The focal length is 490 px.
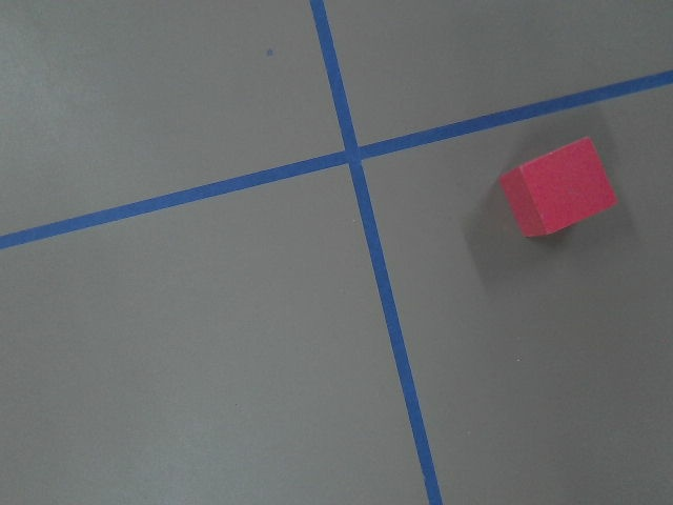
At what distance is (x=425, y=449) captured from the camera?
38.3 centimetres

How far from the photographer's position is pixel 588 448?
379mm

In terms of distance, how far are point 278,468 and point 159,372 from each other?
4.77 inches

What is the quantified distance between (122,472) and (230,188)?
0.802 ft

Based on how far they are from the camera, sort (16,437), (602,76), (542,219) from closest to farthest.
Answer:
1. (542,219)
2. (602,76)
3. (16,437)

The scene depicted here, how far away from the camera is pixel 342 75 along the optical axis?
376 mm

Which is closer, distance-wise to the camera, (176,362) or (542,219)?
(542,219)

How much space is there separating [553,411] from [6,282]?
1.457ft

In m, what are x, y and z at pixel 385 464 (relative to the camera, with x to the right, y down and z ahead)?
(0.038, 0.165, 0.384)

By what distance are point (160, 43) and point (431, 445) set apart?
0.379 m

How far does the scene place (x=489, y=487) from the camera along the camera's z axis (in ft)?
1.255

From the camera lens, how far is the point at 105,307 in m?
0.388

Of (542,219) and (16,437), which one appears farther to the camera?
(16,437)

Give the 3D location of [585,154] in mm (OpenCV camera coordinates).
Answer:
(165, -67, 324)

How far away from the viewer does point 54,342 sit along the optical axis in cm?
39.0

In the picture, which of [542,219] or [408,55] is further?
[408,55]

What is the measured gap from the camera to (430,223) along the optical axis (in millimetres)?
377

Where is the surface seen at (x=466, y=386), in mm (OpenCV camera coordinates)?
(101, 103, 380)

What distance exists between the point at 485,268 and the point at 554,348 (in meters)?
0.082

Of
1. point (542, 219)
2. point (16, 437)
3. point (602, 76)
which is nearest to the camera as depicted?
point (542, 219)

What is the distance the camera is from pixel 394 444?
38.4 cm

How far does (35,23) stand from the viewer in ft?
1.254

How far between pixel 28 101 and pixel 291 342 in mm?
282
